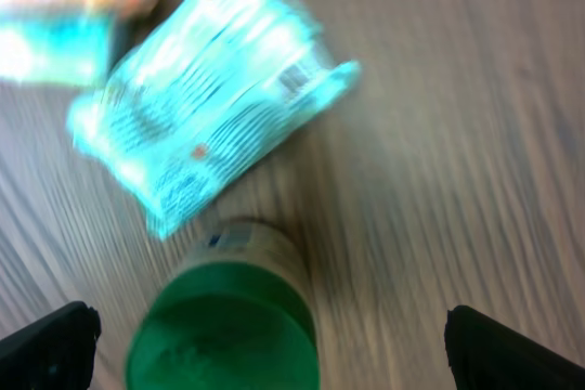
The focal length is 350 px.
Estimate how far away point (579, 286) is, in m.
0.197
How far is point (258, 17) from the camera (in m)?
0.154
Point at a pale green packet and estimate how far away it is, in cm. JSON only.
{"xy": [230, 76], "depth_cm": 15.9}
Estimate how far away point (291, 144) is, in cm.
18.4
